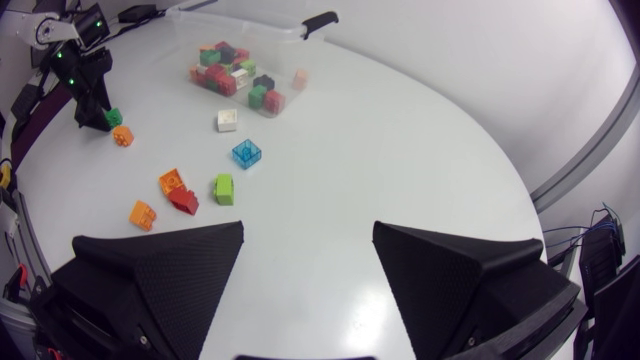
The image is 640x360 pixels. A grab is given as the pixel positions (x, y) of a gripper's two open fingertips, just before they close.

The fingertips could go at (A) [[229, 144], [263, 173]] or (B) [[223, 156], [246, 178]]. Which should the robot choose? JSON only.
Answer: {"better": "A", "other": "slips"}

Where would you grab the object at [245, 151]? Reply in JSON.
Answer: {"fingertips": [[240, 139], [253, 177]]}

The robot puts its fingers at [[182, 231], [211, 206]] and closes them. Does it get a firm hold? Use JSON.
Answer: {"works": false, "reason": "slips"}

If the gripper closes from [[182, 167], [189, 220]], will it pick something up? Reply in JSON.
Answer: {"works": true}

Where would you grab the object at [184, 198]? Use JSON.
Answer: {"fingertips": [[165, 206], [194, 184]]}

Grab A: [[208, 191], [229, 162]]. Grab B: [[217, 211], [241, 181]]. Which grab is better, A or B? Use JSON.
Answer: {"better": "B", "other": "slips"}

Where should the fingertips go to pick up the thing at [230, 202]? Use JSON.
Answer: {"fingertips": [[209, 193], [241, 193]]}

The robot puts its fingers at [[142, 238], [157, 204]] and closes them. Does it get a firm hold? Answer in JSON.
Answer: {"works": true}

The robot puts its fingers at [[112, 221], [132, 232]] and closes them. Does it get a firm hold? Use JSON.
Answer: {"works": false, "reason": "finger_hits_object"}

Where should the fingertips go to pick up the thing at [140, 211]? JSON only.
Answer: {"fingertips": [[136, 236], [154, 201]]}

